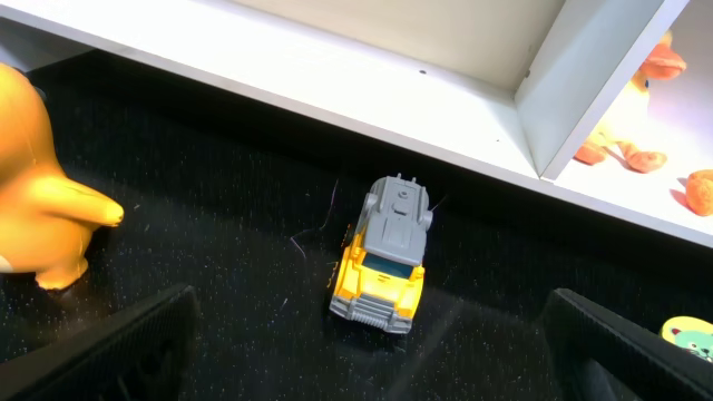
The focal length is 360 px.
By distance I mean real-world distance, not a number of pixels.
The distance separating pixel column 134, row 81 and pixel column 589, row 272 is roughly 56.0 cm.
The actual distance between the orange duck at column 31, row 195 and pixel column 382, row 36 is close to 37.6 cm.
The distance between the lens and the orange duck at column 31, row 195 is 18.8 cm.
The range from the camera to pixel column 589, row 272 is 35.9 cm.
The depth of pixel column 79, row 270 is 23.9 cm.
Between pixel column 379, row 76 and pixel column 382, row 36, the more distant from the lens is pixel column 382, row 36.
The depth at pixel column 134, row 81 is 44.4 cm.
